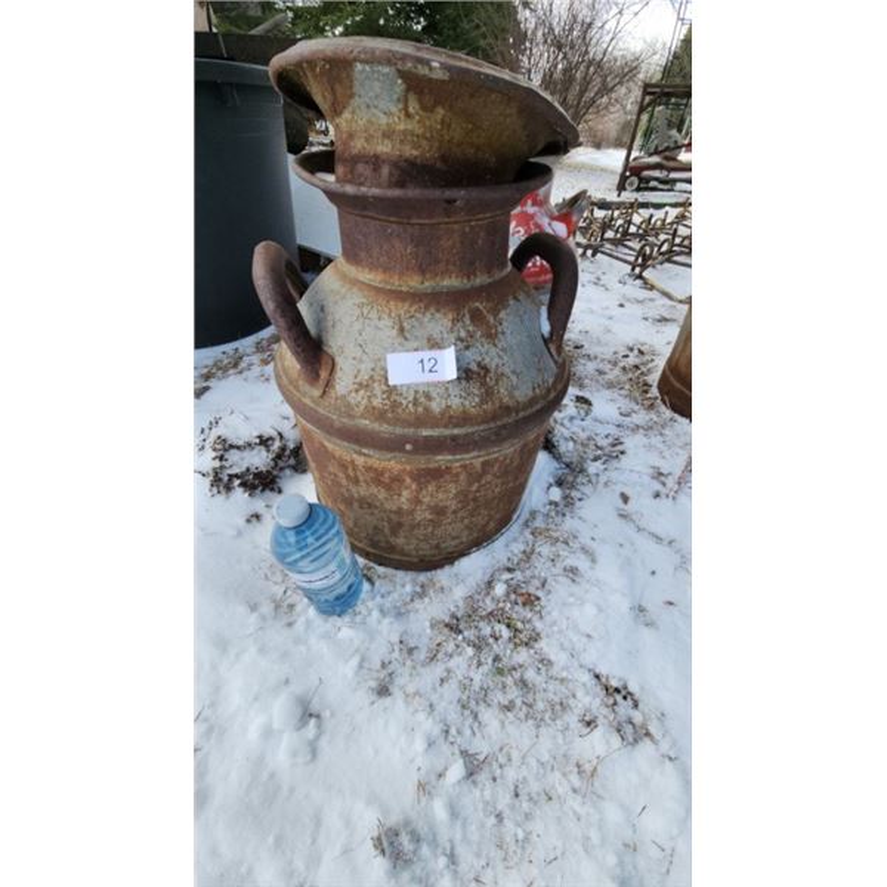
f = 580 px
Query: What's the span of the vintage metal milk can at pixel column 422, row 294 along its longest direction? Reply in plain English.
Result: It measures roughly 60.1 centimetres.
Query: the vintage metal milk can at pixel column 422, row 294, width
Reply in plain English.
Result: Looks like 35.9 centimetres.
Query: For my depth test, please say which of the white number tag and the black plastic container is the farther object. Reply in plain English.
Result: The black plastic container is further.
